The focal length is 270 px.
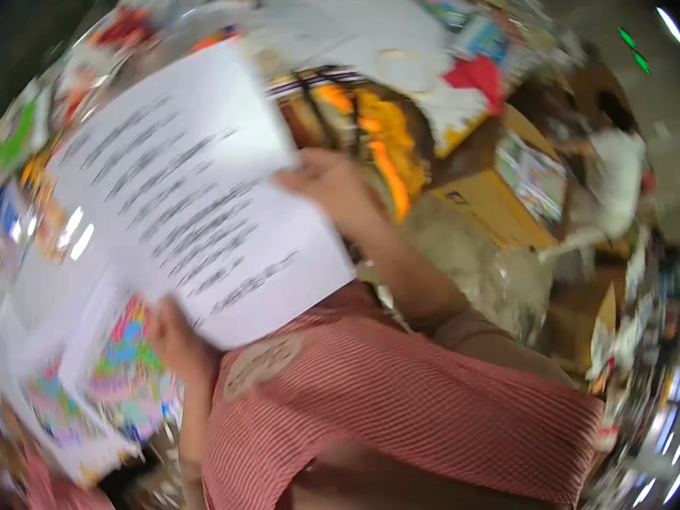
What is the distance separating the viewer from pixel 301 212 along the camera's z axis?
27.0 centimetres

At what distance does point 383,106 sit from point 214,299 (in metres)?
0.549

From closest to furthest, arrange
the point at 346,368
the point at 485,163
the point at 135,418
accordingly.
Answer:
the point at 346,368, the point at 135,418, the point at 485,163

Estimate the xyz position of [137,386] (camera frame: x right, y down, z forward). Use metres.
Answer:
(-0.520, 0.339, 0.490)

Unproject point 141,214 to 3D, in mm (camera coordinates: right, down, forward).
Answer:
(-185, -39, 201)

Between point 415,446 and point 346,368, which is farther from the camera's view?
point 346,368

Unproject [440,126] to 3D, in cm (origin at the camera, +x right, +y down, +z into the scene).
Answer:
(29.1, -37.1, 67.9)

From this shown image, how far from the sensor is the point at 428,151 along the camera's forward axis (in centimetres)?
65.8

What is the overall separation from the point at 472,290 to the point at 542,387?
5.673 ft

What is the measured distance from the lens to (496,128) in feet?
3.756

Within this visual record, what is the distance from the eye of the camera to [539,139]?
1335mm

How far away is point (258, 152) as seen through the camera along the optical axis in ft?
0.755

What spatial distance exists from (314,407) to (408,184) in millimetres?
584

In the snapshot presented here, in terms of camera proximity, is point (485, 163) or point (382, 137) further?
point (485, 163)

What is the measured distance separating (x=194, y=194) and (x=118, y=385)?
0.662m

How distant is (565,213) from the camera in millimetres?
1269

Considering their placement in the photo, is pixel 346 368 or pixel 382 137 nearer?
pixel 346 368

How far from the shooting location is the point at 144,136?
0.550ft

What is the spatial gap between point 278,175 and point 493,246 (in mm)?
1748

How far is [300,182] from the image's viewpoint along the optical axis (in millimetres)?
262

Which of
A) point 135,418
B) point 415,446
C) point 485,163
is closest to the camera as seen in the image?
point 415,446

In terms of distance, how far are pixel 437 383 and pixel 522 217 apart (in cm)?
163.8

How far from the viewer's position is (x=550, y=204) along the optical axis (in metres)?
1.234
